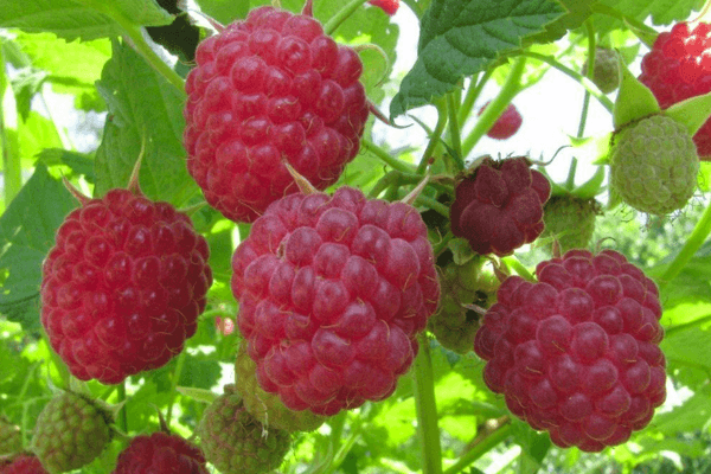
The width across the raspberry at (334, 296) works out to 0.9 in.
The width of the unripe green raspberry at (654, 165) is 0.5 in.
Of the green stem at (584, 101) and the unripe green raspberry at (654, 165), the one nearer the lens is the unripe green raspberry.
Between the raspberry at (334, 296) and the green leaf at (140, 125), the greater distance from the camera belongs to the green leaf.
